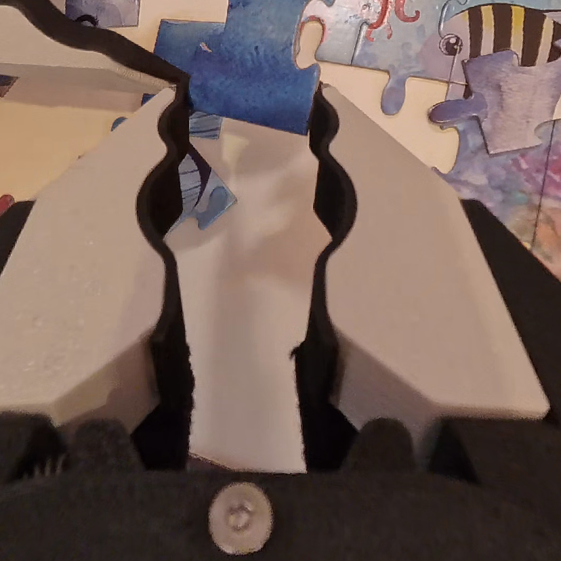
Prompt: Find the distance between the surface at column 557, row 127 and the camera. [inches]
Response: Its depth is about 7.0 inches.

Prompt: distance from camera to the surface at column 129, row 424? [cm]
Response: It's roughly 7.9 centimeters from the lens.

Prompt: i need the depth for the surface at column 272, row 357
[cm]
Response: About 19.3 centimeters from the camera.

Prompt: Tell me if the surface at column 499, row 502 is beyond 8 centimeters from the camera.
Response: no

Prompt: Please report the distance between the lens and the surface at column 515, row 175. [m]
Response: 0.180 meters, roughly.

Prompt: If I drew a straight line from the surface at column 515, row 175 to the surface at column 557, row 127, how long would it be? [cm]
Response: The distance is about 2.1 centimeters.

